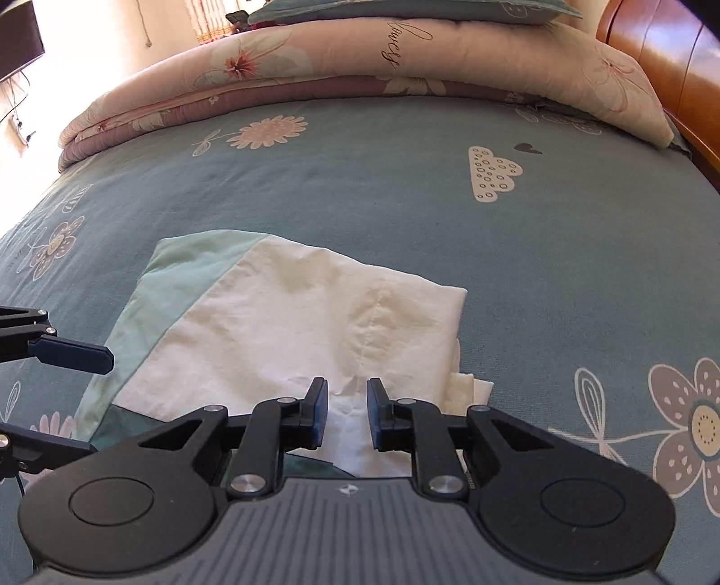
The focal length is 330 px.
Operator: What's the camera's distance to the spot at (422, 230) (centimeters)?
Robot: 30.5 cm
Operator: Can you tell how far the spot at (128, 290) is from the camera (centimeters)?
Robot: 32.9 cm
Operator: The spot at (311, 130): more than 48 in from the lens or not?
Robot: No
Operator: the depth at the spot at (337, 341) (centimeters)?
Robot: 16.3 cm
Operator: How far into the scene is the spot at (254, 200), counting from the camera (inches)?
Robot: 15.3 in
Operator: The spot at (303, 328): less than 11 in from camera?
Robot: Yes
